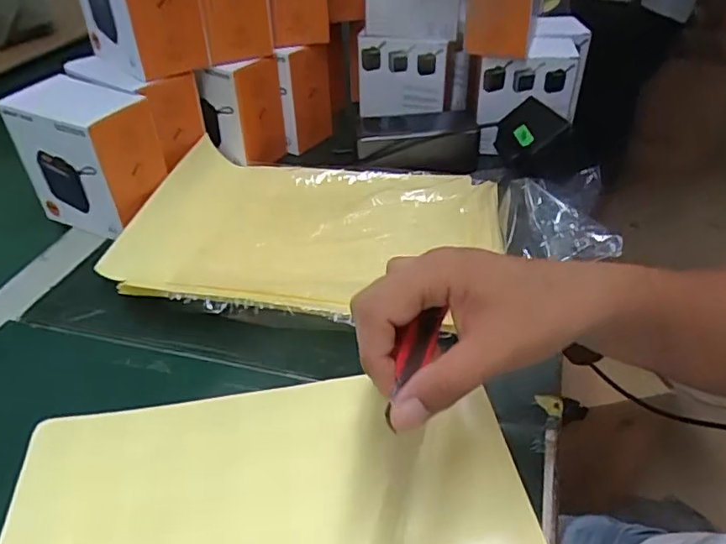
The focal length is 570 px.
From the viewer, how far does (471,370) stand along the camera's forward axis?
26.2 centimetres

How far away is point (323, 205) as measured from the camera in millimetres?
543

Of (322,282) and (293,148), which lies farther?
(293,148)

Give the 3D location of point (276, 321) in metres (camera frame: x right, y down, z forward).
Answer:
(-0.062, 0.035, 0.419)

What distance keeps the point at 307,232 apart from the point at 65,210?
0.696 feet

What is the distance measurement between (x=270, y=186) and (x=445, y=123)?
0.655 ft

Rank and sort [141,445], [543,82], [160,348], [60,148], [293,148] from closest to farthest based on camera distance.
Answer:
[141,445] → [160,348] → [60,148] → [543,82] → [293,148]

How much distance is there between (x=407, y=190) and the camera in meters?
0.554

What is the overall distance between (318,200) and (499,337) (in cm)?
32.2

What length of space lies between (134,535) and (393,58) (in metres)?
0.516

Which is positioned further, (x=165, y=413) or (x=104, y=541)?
(x=165, y=413)

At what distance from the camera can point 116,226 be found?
1.668ft

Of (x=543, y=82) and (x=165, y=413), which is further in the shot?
(x=543, y=82)

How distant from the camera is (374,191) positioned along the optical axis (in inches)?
21.85

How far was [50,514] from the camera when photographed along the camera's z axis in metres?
0.330

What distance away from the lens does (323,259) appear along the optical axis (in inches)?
18.86

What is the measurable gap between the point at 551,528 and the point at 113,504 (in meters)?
0.249

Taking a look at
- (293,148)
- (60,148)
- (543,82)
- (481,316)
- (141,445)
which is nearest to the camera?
(481,316)

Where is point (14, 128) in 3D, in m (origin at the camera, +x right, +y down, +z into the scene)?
(-0.277, -0.115, 0.480)

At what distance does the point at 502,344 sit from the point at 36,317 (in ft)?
1.176

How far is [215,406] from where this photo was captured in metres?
0.386

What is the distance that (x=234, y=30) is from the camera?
1.791 feet

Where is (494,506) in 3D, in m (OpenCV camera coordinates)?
(0.075, 0.133, 0.319)
